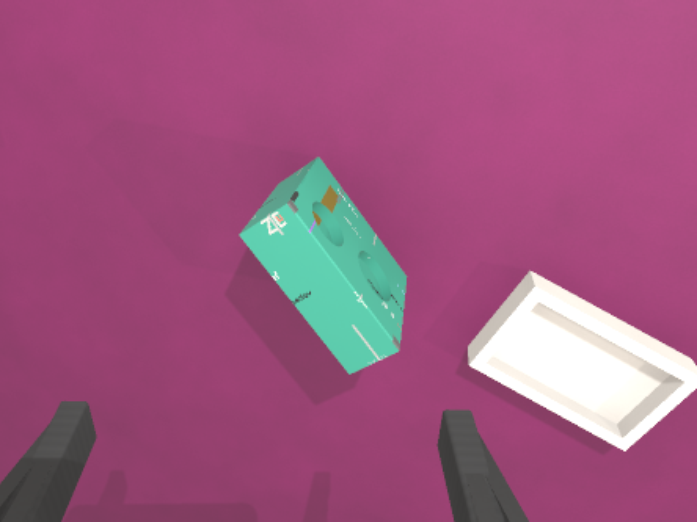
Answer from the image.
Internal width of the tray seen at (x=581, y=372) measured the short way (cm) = 3.4 centimeters
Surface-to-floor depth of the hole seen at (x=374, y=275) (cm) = 0.4 centimeters
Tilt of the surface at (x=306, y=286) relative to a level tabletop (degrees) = 0 deg
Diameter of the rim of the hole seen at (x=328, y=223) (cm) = 1.8 centimeters
